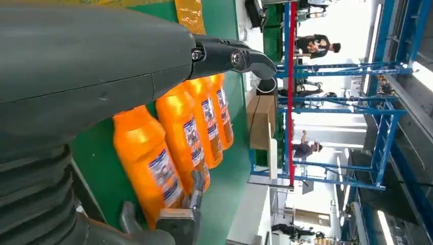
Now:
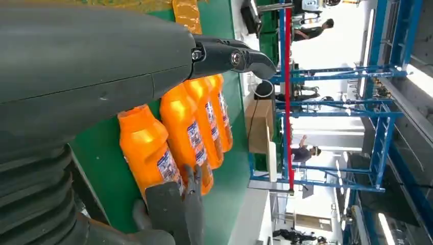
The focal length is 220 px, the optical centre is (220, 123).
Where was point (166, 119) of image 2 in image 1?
[162, 116]
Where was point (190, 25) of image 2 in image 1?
[192, 18]
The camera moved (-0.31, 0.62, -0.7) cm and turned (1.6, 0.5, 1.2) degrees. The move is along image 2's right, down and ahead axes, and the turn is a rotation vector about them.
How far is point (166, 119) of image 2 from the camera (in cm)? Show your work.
In image 1: (162, 116)
Lens distortion: small
Corrected for the turn = (162, 116) rotated by (-1.6, -0.5, -1.2) degrees = (160, 123)
Shift in x = 160 - 166 = -6 px, too small to triangulate
Depth ≈ 41.2 cm
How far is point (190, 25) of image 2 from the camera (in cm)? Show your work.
In image 1: (192, 18)
Lens distortion: small
Corrected for the turn = (192, 18) rotated by (-1.6, -0.5, -1.2) degrees = (188, 26)
Shift in x = 188 - 190 = -2 px, too small to triangulate
Depth ≈ 54.4 cm
